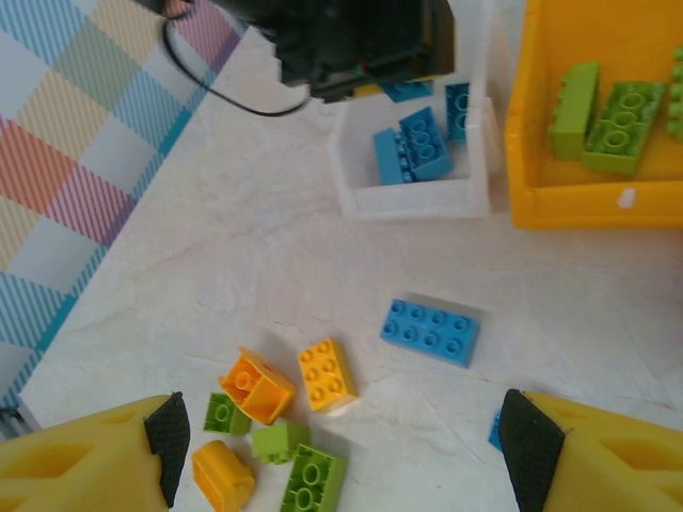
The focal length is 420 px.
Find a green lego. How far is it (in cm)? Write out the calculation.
Position in the image: (617, 138)
Opposite edges: (600, 116), (648, 134)
Apparent span = √((648 - 600)² + (134 - 116)²) = 51 px
Real span ≈ 3.3 cm
Depth = focal length × real span / apparent span = 420 × 3.3 / 51 = 27.2 cm
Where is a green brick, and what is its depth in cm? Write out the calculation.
Position in the image: (275, 442)
Opposite edges: (252, 442), (310, 442)
Apparent span = 310 - 252 = 58 px
Real span ≈ 4.3 cm
Depth = focal length × real span / apparent span = 420 × 4.3 / 58 = 31.1 cm
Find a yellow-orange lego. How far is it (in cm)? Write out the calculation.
Position in the image: (331, 388)
Opposite edges: (316, 345), (337, 408)
Apparent span = √((337 - 316)² + (408 - 345)²) = 66 px
Real span ≈ 4.9 cm
Depth = focal length × real span / apparent span = 420 × 4.9 / 66 = 31.2 cm
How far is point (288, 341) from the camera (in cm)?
37.1
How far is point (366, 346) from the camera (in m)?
0.332
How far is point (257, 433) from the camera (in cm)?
31.0
